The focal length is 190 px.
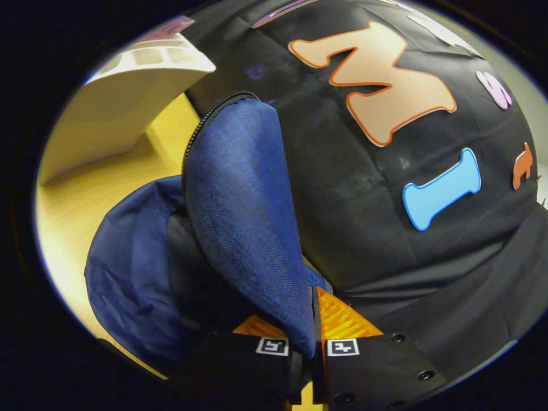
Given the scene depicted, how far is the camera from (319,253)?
1.665ft

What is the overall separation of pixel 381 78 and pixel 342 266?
605 mm

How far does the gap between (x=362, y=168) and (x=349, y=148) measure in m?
0.061

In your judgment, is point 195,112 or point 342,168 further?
point 195,112

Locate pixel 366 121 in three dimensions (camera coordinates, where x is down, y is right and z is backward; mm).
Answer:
(-219, 196, -333)

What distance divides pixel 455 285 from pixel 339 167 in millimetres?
762

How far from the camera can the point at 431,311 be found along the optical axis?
412mm

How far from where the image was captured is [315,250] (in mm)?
508

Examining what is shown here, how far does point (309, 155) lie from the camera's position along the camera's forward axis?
1.328ft

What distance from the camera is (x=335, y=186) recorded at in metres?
0.417

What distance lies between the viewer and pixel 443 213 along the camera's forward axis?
354 mm

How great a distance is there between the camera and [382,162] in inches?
14.22

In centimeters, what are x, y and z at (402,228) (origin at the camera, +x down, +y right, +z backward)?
(7.1, 34.5, -40.7)

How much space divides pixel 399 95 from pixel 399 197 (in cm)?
29.5

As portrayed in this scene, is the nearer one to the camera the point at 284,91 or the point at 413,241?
the point at 284,91

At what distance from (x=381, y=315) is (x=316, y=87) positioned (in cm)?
94.7

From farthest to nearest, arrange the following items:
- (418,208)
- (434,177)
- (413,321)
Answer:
1. (413,321)
2. (418,208)
3. (434,177)

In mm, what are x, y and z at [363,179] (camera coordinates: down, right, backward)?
(-72, 208, -392)

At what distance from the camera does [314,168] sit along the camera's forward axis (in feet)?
1.356

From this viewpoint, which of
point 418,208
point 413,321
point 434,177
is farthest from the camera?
point 413,321

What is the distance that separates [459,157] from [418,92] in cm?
23.2

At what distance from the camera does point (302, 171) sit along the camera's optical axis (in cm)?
42.5

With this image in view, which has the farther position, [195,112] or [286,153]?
[195,112]
